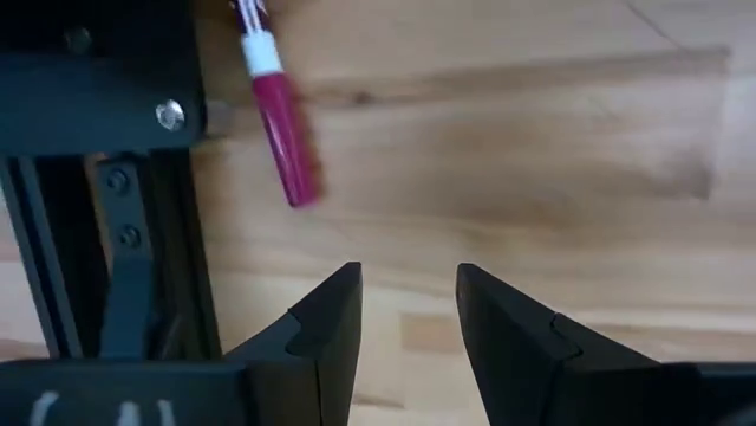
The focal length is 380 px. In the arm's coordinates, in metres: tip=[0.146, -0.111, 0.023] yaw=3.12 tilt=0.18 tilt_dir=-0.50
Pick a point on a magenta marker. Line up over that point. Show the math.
Magenta marker: at (281, 136)
Spot straight below the gripper: (422, 246)
Offset right in the picture ≈ -0.049 m
Offset up in the picture ≈ 0.039 m
Picture right, in the arm's axes = (cos(yaw), sin(yaw)) = (cos(3.12), sin(3.12)) = (-1.000, 0.022)
Picture up, in the arm's axes = (-sin(yaw), cos(yaw)) = (-0.022, -1.000)
Move = offset right · picture right + offset up · picture up = -0.049 · (-1.000, 0.022) + 0.039 · (-0.022, -1.000) = (0.048, -0.040) m
Goal = tip + move = (0.146, -0.111) + (0.048, -0.040) = (0.194, -0.151) m
Length of the move = √(0.048² + (-0.040)²) = 0.062 m
Lined up to begin with (within 0.02 m)? 0.062 ≥ 0.02, so no
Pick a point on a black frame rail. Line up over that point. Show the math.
Black frame rail: at (100, 108)
Spot straight below the gripper: (422, 246)
Offset right in the picture ≈ -0.102 m
Offset up in the picture ≈ 0.049 m
Picture right, in the arm's axes = (cos(yaw), sin(yaw)) = (cos(3.12), sin(3.12)) = (-1.000, 0.022)
Picture up, in the arm's axes = (-sin(yaw), cos(yaw)) = (-0.022, -1.000)
Move = offset right · picture right + offset up · picture up = -0.102 · (-1.000, 0.022) + 0.049 · (-0.022, -1.000) = (0.101, -0.051) m
Goal = tip + move = (0.146, -0.111) + (0.101, -0.051) = (0.247, -0.162) m
Length of the move = √(0.101² + (-0.051)²) = 0.113 m
Lined up to begin with (within 0.02 m)? 0.113 ≥ 0.02, so no
